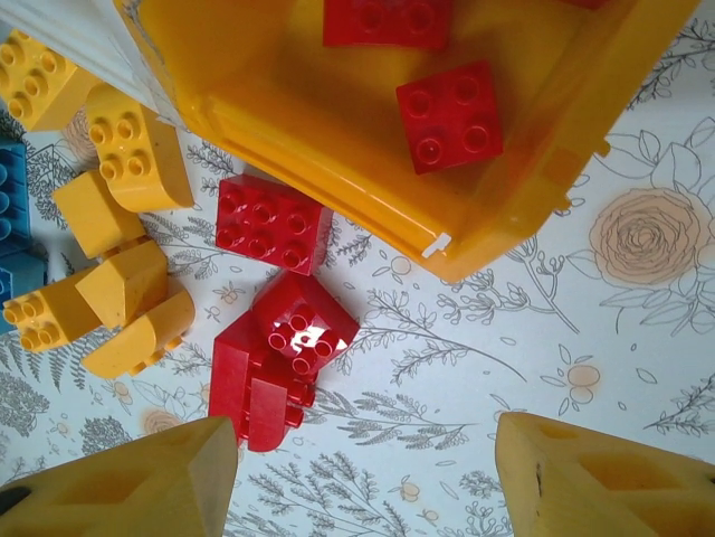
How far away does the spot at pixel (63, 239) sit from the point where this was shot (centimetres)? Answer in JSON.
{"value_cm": 25.3}

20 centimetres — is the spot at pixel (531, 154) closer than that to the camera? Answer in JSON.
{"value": true}

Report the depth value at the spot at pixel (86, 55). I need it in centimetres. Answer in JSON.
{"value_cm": 16.4}

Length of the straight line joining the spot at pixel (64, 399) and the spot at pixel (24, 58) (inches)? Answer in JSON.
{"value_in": 8.9}

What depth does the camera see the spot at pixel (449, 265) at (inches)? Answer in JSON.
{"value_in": 5.7}

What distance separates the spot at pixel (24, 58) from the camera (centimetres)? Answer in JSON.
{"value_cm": 19.5}

